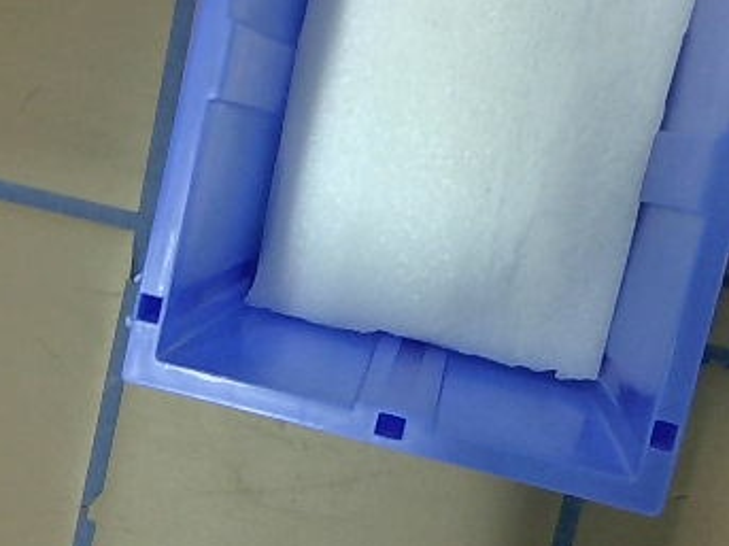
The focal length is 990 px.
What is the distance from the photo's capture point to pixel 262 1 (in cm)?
38.5

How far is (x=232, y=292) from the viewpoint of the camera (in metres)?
0.46

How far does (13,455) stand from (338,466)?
0.17 meters

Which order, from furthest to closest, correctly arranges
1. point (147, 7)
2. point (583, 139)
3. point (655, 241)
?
point (147, 7) → point (583, 139) → point (655, 241)

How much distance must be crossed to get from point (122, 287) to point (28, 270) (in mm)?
49

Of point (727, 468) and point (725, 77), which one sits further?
point (727, 468)

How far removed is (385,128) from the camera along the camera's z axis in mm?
448

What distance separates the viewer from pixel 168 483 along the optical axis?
51.5 centimetres

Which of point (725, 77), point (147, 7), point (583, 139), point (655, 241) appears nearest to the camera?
point (725, 77)

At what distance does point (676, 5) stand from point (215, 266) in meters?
0.23

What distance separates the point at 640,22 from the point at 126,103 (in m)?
0.25

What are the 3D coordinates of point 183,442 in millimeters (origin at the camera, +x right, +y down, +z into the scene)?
(-92, 87, 511)

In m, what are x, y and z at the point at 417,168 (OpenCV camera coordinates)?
(0.024, -0.048, 0.449)

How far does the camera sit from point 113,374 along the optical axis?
0.51m

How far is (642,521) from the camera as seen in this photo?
0.49 meters

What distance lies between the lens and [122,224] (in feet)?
1.64

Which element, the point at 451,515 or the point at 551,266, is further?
the point at 451,515

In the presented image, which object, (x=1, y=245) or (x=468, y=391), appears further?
(x=1, y=245)

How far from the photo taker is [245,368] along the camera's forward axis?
0.38 meters

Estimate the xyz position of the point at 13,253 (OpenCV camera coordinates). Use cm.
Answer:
(-17.8, -1.0, 50.8)

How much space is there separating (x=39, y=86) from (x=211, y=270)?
16.0 centimetres

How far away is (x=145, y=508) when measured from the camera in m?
0.52
